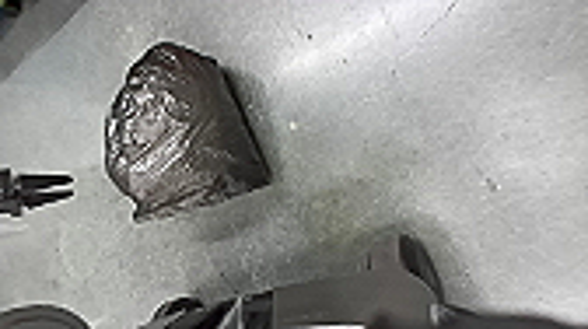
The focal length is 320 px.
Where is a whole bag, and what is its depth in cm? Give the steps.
Location: (180, 131)
Edges: (136, 62), (204, 204)
Size in pixels = sqrt((204 - 136)**2 + (204 - 62)**2) = 157 px
Real size ~ 28.6 cm
Depth = focal length * real size / size in pixels = 320 * 28.6 / 157 = 58.3 cm
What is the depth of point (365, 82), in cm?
57.5
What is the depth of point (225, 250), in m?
0.774
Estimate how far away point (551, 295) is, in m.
0.471
